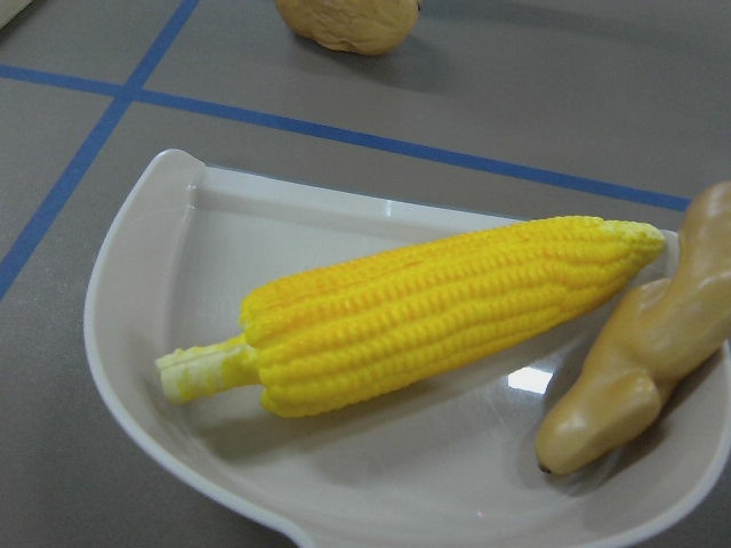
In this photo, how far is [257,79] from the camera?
31.2 cm

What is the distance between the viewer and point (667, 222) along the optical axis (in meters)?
0.28

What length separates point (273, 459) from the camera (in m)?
0.20

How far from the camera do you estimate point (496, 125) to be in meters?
0.30

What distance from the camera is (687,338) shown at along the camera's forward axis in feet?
0.58

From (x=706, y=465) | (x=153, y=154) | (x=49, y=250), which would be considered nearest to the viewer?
(x=706, y=465)

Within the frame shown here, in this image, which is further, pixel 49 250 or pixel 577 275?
pixel 49 250

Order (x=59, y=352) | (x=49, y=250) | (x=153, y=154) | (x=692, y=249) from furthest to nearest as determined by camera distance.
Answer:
(x=153, y=154)
(x=49, y=250)
(x=59, y=352)
(x=692, y=249)

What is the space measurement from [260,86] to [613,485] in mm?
267

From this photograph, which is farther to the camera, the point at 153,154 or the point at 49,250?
the point at 153,154

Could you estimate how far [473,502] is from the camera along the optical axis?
0.634 feet

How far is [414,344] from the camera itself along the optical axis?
0.18 metres

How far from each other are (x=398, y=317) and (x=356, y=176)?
0.380 feet

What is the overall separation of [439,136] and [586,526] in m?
0.20

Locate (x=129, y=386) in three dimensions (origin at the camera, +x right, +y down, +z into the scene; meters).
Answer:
(-0.080, 0.037, 0.179)

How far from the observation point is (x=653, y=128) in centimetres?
31.4

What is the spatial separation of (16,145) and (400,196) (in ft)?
0.65

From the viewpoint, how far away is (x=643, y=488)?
183mm

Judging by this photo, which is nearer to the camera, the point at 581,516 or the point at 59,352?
the point at 581,516

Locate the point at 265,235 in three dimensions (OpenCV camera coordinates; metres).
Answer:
(-0.047, -0.019, 0.249)

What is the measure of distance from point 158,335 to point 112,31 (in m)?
0.22

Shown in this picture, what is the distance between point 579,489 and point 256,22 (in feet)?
1.05

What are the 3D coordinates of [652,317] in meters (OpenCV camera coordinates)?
(0.101, 0.014, 0.186)
